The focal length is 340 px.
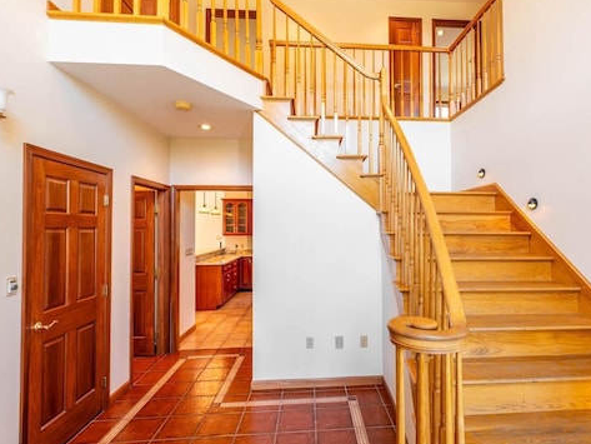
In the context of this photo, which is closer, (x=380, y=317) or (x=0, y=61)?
(x=0, y=61)

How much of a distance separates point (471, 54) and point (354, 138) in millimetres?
1789

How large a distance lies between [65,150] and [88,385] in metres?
1.77

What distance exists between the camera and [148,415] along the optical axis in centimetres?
285

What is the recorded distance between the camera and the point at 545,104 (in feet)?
7.83

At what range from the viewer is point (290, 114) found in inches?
125

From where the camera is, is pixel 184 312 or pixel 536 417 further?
pixel 184 312

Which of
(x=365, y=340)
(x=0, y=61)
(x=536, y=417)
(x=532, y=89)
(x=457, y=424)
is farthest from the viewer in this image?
(x=365, y=340)

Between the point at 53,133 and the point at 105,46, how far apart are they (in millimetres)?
654

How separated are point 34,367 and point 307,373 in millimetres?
1998

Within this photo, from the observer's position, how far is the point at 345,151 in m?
3.50

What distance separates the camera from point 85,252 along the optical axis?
8.99 ft

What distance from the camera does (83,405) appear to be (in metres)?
2.73

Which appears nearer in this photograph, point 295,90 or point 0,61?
point 0,61

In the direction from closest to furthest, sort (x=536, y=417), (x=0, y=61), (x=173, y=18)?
(x=536, y=417)
(x=0, y=61)
(x=173, y=18)

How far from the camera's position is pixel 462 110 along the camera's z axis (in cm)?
371

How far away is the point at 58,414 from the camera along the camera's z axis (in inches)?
98.2

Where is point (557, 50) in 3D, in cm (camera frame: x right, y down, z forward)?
(196, -128, 226)

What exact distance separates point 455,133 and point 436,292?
117 inches

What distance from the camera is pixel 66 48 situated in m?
2.33

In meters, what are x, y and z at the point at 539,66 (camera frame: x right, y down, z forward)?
(1.96, -1.25, 2.46)

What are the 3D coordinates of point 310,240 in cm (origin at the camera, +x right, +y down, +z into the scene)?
(16, 18, 319)

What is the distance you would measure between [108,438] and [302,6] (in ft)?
19.4
